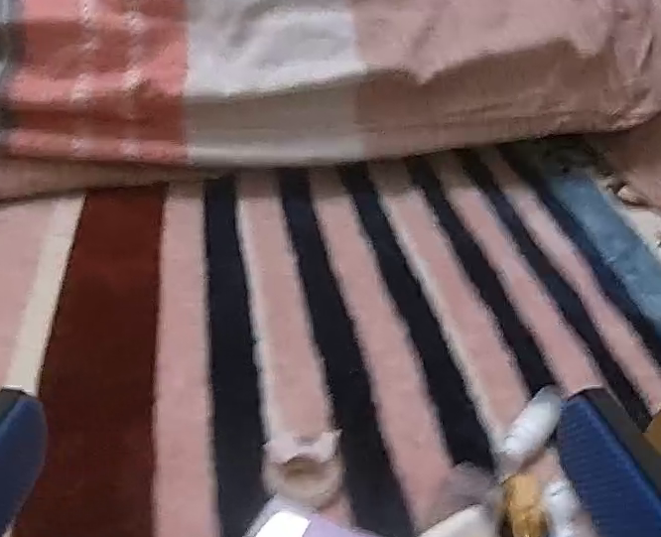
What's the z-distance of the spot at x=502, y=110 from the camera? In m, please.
0.586 metres
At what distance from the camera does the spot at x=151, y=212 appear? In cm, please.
50.4 centimetres
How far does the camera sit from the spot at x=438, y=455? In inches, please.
13.8 inches
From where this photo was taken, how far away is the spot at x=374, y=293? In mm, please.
466 millimetres
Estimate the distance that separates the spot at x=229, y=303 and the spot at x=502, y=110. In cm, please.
34.4 centimetres
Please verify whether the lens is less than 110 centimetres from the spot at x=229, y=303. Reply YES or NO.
YES
